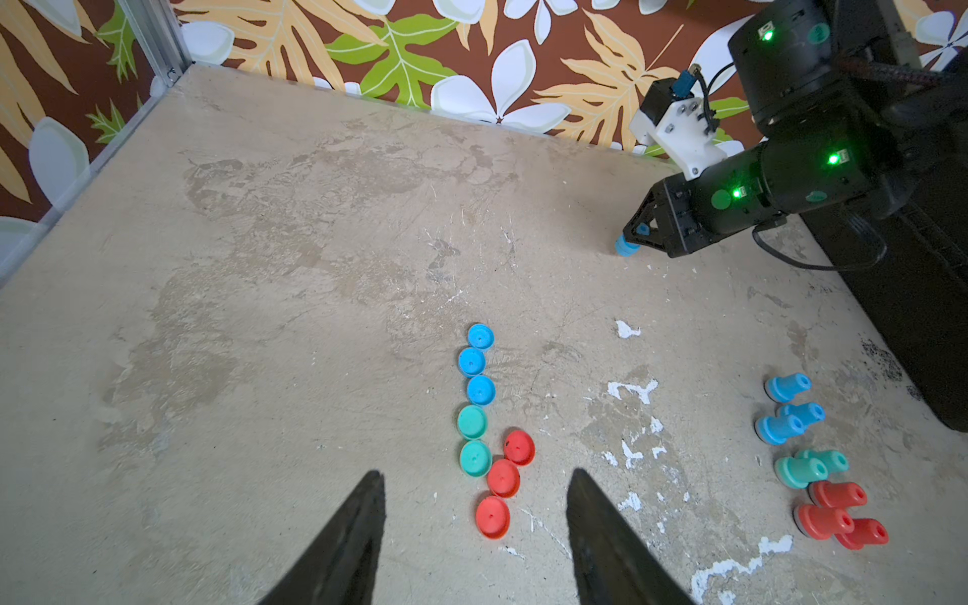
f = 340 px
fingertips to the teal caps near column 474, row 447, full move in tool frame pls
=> Left 0.5 centimeters; down 14.3 centimeters; forward 13.6 centimeters
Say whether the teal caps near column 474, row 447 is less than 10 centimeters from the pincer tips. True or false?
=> False
